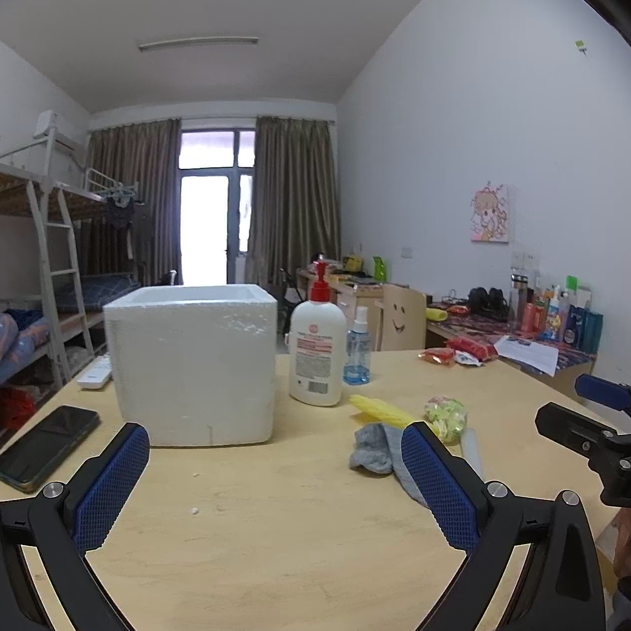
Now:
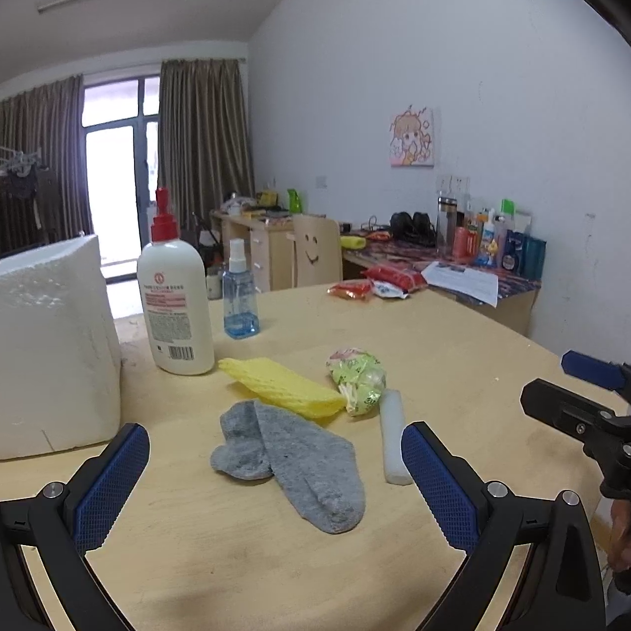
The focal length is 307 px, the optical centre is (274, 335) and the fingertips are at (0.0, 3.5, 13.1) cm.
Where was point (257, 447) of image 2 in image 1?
[382, 453]
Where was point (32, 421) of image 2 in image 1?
[203, 418]
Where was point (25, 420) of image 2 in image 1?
[197, 416]
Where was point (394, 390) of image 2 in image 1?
[471, 428]
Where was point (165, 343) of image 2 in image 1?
[306, 378]
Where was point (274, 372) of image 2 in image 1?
[390, 407]
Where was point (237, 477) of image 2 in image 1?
[370, 470]
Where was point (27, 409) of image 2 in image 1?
[203, 407]
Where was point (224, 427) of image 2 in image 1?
[357, 439]
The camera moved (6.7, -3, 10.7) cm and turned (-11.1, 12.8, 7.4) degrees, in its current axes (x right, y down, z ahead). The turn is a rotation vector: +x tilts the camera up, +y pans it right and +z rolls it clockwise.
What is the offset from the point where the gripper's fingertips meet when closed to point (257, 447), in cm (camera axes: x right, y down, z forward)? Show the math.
Match in image 1: (382, 453)
Lens distortion: too large to triangulate
Estimated depth ≈ 21.4 cm
Right of the camera ≈ -1.3 cm
Down from the camera ≈ 8.2 cm
Offset = (right, down, depth) - fingertips = (-1.3, 8.2, 21.4) - (0.0, 3.5, 13.1) = (-1.3, 4.7, 8.3) cm
Between the fingers? no
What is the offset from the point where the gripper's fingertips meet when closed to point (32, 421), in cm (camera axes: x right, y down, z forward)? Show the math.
Match in image 1: (203, 418)
Lens distortion: too large to triangulate
Estimated depth ≈ 18.6 cm
Right of the camera ≈ -19.9 cm
Down from the camera ≈ 7.1 cm
Offset = (right, down, depth) - fingertips = (-19.9, 7.1, 18.6) - (0.0, 3.5, 13.1) = (-19.9, 3.6, 5.5) cm
Between the fingers? no
